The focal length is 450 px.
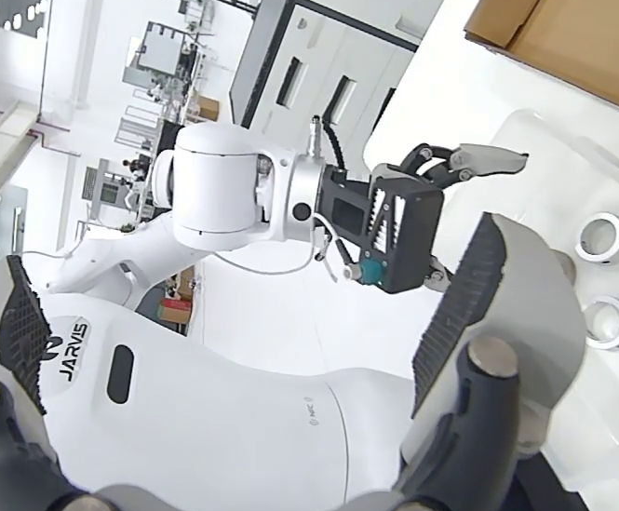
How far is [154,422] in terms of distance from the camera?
420 millimetres

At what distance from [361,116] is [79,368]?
89.1 cm

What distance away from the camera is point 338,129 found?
1101 mm

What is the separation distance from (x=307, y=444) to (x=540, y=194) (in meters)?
0.389

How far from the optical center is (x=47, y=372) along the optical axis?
386mm

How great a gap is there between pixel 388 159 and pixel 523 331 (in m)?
0.852

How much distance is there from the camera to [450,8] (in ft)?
2.571

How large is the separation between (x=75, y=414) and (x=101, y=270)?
247 millimetres

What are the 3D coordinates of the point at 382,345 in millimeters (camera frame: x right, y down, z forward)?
(285, 390, 1969)

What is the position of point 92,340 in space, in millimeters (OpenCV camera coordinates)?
(-224, 87, 436)

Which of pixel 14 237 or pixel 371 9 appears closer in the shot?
pixel 371 9

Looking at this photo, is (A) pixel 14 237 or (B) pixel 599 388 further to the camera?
(A) pixel 14 237

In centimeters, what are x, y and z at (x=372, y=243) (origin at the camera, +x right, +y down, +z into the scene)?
(3.6, -0.7, 28.6)

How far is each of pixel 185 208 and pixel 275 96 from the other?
0.714 meters

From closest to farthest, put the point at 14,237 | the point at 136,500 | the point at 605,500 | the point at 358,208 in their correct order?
the point at 136,500 → the point at 358,208 → the point at 605,500 → the point at 14,237

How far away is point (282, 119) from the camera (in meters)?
1.041

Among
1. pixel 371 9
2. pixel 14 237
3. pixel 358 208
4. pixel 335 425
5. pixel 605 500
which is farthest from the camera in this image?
pixel 14 237

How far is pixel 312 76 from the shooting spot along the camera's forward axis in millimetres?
1004

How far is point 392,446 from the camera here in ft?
1.673

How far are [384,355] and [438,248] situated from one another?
130.2 centimetres

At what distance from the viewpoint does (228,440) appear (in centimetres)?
44.8

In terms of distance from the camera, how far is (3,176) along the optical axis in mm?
5005

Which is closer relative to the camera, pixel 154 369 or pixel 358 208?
pixel 358 208
